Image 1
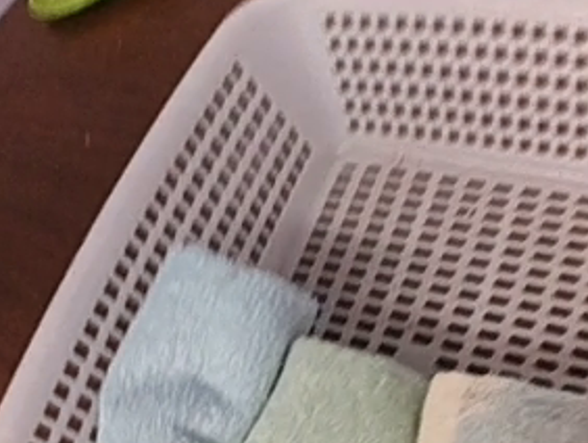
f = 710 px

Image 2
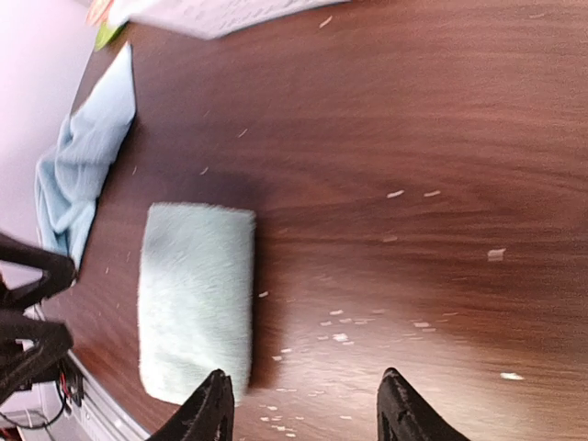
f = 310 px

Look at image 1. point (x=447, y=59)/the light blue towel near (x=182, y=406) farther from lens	Point (x=447, y=59)
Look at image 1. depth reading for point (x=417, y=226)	393 mm
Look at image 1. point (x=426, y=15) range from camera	347 mm
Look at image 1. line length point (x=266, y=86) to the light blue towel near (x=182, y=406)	188 mm
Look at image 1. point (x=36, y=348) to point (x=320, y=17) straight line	224 mm
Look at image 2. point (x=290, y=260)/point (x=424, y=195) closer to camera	Point (x=424, y=195)
